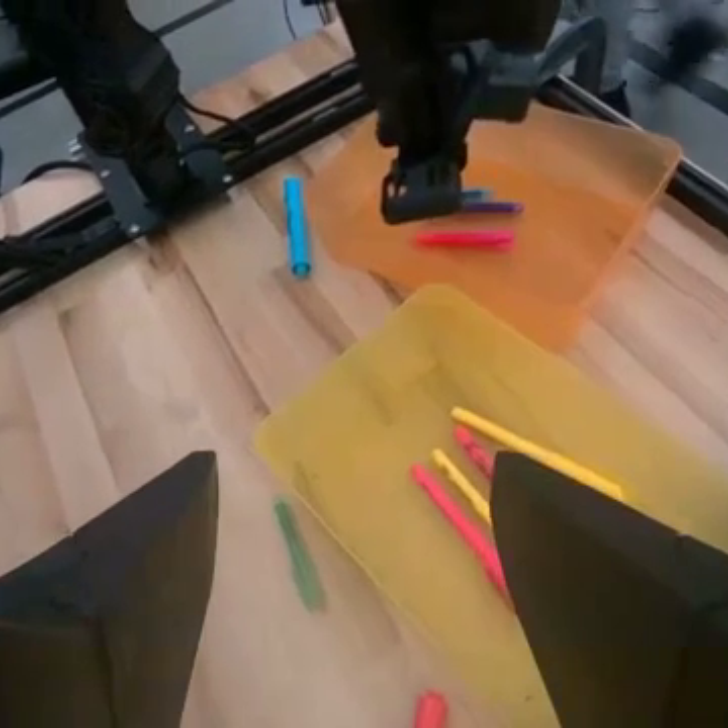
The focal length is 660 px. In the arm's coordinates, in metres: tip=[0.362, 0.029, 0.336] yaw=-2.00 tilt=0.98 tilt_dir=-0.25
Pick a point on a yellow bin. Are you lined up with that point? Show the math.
Yellow bin: pixel (340, 441)
Where the gripper would land if it went straight down: (465, 715)
Error right in the picture: about -0.068 m
Error up in the picture: about 0.191 m
Picture right, in the arm's axes = (cos(yaw), sin(yaw)) = (cos(-2.00), sin(-2.00)) = (-0.416, -0.909)
Picture up, in the arm's axes = (-sin(yaw), cos(yaw)) = (0.909, -0.416)
Move = error right * picture right + error up * picture up = -0.068 * (-0.416, -0.909) + 0.191 * (0.909, -0.416) = (0.202, -0.018) m
New position = tip + move = (0.362, 0.029) + (0.202, -0.018) = (0.564, 0.011) m
Length of the move = sqrt(0.202^2 + (-0.018)^2) = 0.203 m
Lined up (within 0.02 m)? 0.203 >= 0.02, so no
